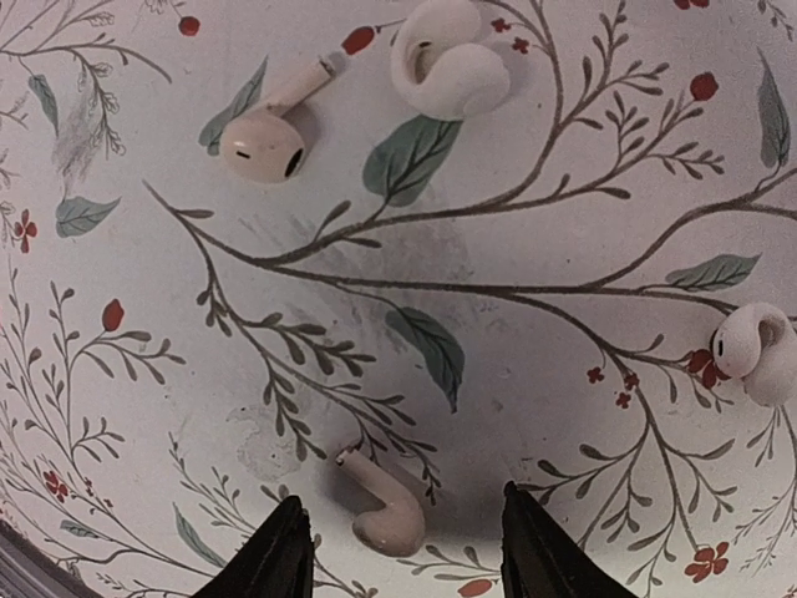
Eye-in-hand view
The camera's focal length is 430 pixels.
Query: From which side should air be blown at the tiny white earbud at (754,345) to move it away from the photo's middle, right or left?
A. left
B. right
Result: A.
Query: If a divider were set up midway between the tiny white earbud at (754,345) and the small white earbud at (450,77), which compartment would the small white earbud at (450,77) end up in, from the camera's view: left or right?
A. left
B. right
Result: A.
